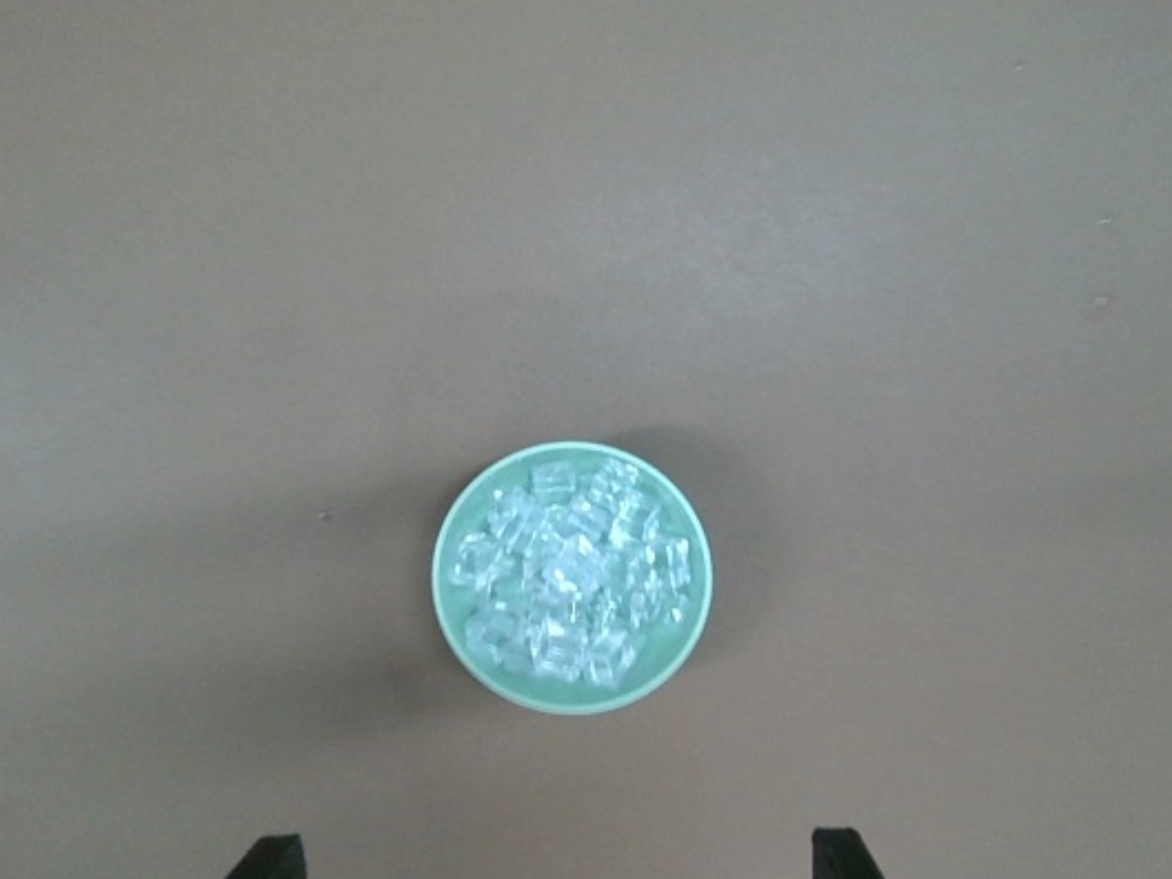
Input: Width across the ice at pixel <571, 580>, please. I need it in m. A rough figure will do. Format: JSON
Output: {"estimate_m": 0.12}
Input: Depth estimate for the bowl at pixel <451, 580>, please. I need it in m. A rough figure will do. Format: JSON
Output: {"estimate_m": 0.42}
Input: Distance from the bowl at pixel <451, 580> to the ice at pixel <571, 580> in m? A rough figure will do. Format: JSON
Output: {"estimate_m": 0.06}
